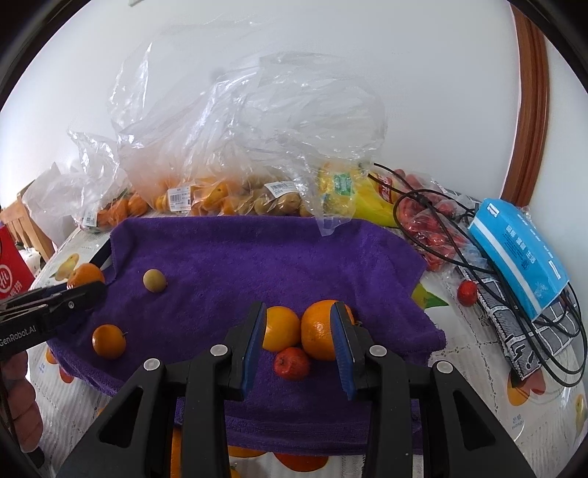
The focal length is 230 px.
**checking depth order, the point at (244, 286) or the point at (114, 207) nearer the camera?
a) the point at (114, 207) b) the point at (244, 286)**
b

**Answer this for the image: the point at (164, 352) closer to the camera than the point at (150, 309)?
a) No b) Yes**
b

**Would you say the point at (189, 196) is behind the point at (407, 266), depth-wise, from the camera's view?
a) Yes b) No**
a

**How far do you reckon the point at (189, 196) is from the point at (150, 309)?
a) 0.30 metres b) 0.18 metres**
b

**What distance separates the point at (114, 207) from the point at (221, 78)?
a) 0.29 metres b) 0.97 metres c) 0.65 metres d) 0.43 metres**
a

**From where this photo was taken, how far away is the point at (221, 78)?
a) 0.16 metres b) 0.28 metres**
a

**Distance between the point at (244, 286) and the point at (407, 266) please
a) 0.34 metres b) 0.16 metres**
b

